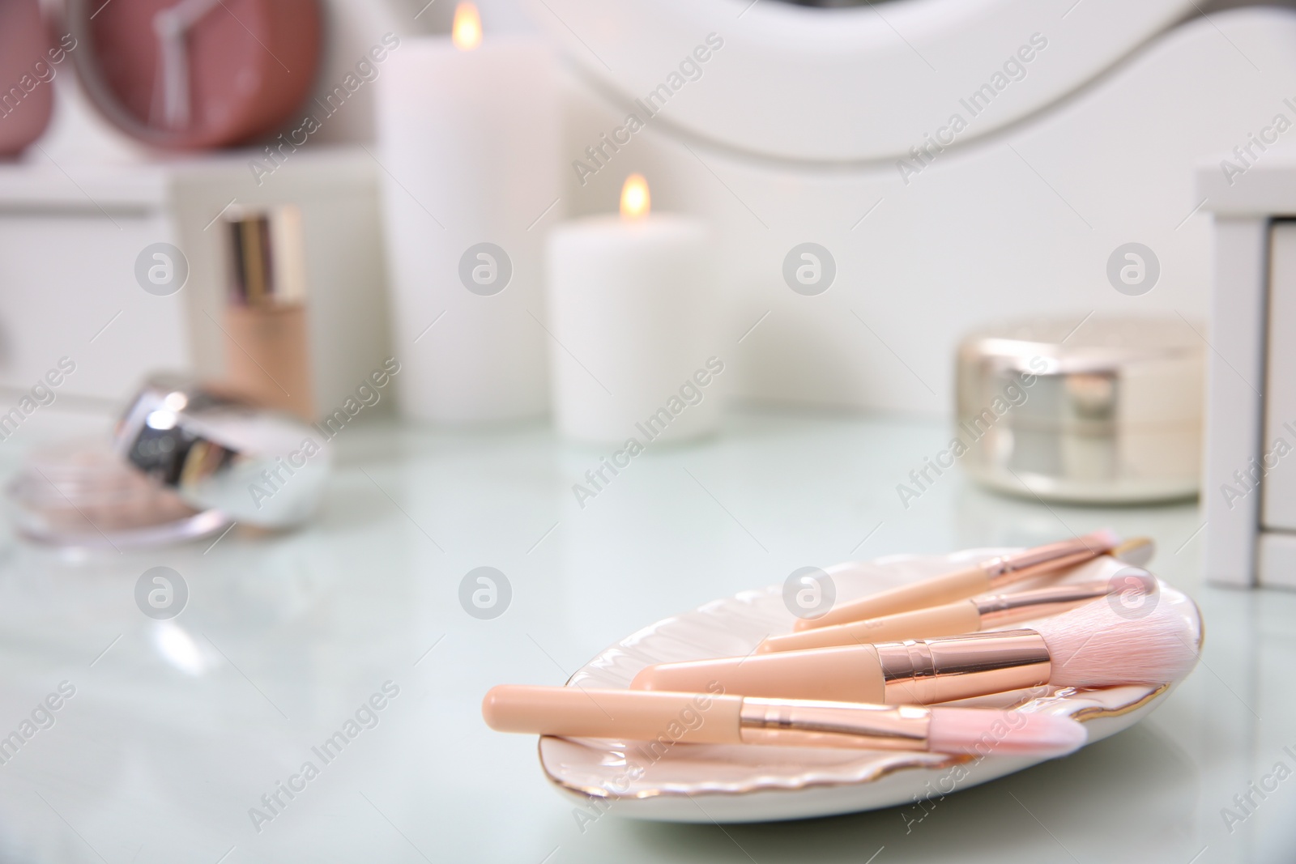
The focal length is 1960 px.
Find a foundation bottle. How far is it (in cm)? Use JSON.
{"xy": [267, 310], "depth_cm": 75.0}
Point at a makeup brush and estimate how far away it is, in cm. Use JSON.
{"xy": [773, 721], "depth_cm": 42.2}
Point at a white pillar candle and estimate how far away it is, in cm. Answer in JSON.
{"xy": [635, 326], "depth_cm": 72.8}
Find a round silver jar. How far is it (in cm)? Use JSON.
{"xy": [1085, 408], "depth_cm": 61.5}
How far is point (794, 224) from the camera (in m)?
0.767
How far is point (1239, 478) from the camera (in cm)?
56.0
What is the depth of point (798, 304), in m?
0.780
